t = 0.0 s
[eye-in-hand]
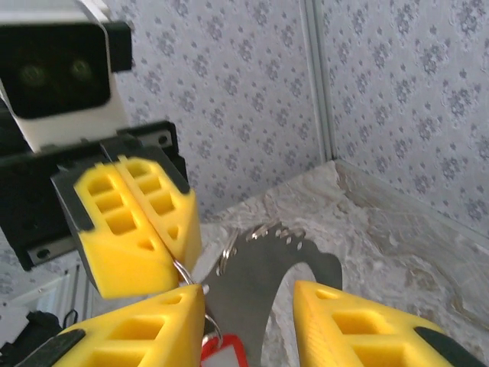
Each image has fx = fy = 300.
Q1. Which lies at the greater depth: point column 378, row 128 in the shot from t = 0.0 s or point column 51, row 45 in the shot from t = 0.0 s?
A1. Point column 378, row 128 in the shot from t = 0.0 s.

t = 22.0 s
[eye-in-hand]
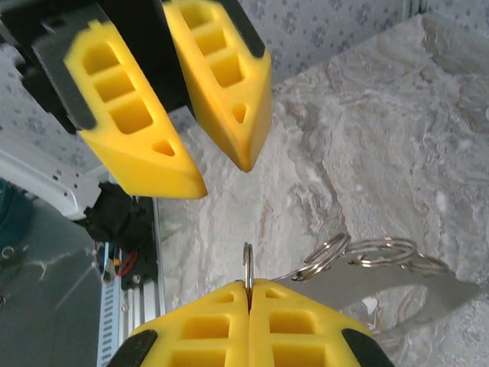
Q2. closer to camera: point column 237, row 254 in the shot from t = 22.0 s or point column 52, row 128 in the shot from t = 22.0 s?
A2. Point column 237, row 254 in the shot from t = 22.0 s.

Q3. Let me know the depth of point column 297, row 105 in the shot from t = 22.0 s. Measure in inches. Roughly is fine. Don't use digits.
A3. Twenty-six inches.

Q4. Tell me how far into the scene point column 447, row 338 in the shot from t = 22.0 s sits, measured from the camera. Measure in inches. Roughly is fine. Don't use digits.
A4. Thirteen inches.

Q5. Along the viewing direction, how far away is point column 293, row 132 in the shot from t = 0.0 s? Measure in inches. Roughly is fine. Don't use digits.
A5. Thirty-four inches.

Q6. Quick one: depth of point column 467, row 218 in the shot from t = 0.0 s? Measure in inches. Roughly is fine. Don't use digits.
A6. Twenty-three inches.

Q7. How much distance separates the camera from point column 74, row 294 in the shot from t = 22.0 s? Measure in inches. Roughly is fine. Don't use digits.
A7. Twenty-three inches.

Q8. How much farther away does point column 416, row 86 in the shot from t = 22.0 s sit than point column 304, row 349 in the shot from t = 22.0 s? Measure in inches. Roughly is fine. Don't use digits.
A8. Twenty inches.

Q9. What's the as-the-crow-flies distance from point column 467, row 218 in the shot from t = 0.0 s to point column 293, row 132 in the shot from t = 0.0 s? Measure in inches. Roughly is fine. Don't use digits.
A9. Eighteen inches.

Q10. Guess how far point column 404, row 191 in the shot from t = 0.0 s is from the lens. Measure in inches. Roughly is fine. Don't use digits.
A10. Twenty-eight inches.

